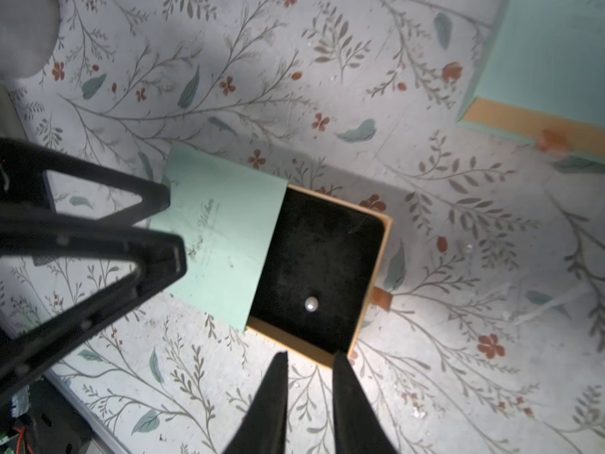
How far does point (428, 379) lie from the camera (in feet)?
0.524

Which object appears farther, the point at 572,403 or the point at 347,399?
the point at 572,403

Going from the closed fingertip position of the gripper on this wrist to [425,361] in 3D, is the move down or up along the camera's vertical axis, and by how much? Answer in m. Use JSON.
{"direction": "down", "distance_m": 0.030}

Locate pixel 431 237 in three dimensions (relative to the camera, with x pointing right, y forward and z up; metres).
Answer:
(0.083, 0.160, -0.006)

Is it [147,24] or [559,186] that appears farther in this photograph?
[147,24]

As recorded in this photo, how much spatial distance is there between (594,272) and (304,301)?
166 mm

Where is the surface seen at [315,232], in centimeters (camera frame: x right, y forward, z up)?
(0.9, 16.1, -0.3)

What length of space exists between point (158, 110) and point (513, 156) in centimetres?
26.8

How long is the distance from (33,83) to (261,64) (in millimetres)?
260

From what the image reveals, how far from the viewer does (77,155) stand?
0.251 m

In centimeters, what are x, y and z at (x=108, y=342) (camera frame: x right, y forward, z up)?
(-17.4, 23.7, -9.6)

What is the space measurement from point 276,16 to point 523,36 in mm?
160

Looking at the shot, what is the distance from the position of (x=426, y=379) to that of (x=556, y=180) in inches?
5.32

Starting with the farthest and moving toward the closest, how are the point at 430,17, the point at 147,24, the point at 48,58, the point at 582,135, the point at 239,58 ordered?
the point at 48,58, the point at 147,24, the point at 239,58, the point at 430,17, the point at 582,135

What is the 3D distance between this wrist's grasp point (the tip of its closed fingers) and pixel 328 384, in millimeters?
99

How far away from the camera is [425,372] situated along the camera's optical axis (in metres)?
0.160

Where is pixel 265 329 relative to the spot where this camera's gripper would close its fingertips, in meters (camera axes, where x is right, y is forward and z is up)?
(-0.028, 0.067, -0.011)

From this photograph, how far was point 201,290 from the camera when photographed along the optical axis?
0.167m

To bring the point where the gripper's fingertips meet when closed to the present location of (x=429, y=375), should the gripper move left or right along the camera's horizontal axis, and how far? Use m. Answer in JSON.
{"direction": "right", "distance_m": 0.076}

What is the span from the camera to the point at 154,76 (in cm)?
22.5

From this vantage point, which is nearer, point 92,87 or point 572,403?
point 572,403

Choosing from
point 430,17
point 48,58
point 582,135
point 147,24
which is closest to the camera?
point 582,135

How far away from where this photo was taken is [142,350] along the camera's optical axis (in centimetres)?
22.6

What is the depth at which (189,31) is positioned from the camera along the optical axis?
216 mm

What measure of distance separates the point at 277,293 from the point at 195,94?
166 mm

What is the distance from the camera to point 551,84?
0.374ft

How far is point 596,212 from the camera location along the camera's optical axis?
0.135 metres
